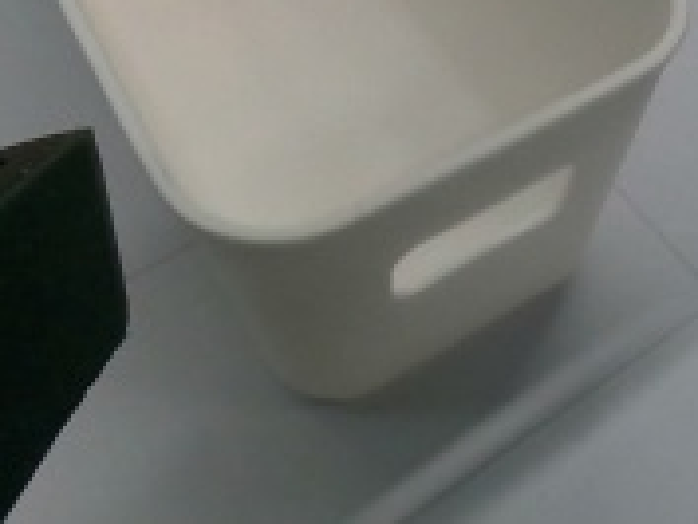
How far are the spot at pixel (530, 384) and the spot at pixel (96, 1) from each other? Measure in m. about 0.182 m
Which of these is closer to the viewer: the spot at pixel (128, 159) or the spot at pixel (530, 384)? the spot at pixel (530, 384)
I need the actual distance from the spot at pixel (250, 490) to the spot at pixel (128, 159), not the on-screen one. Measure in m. about 0.103 m
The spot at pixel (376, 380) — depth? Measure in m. about 0.205 m
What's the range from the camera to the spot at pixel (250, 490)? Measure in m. about 0.207 m
